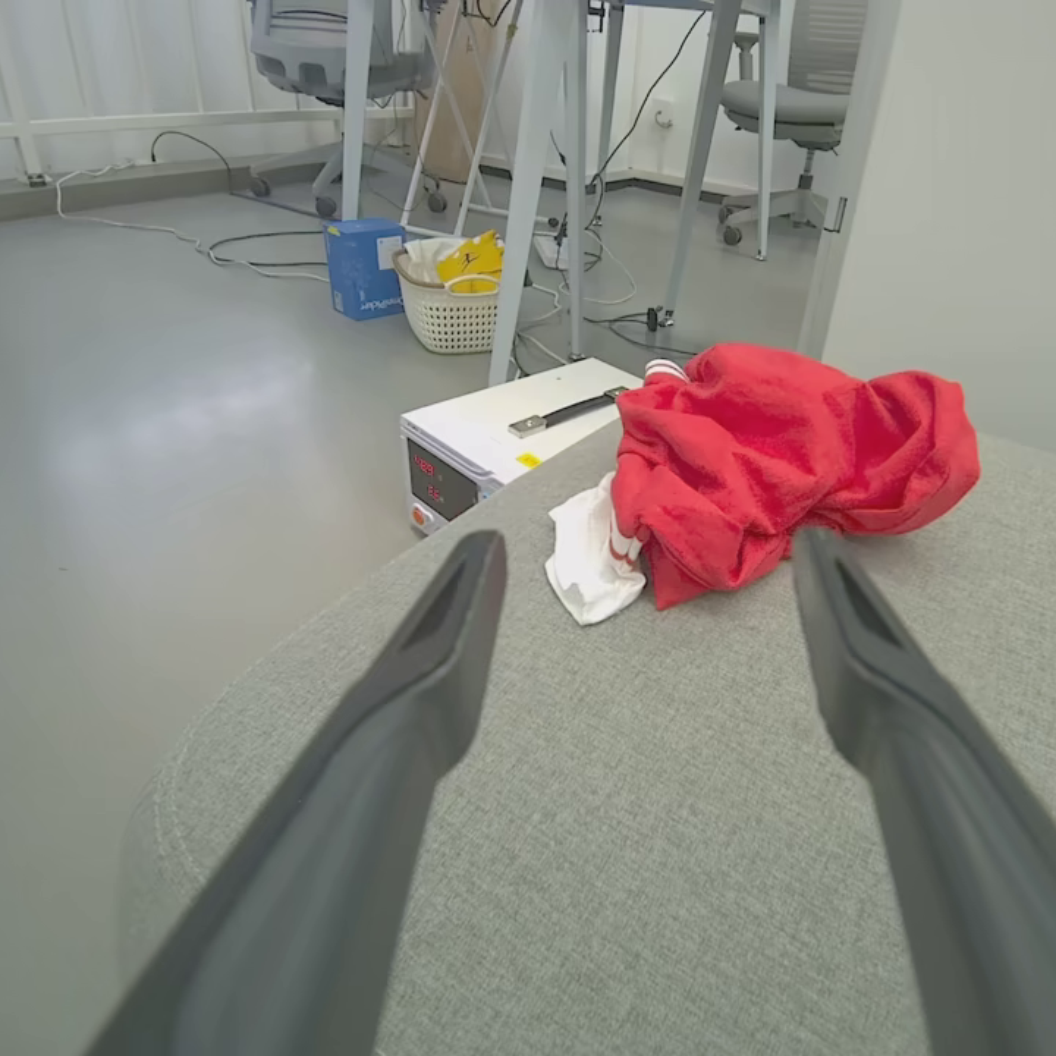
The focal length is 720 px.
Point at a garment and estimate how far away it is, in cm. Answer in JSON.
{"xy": [783, 455], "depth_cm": 33.3}
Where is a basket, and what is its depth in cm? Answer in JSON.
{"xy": [453, 302], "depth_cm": 145.1}
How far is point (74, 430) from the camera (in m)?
1.213
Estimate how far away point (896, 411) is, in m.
0.338
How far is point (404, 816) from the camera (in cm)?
6.9
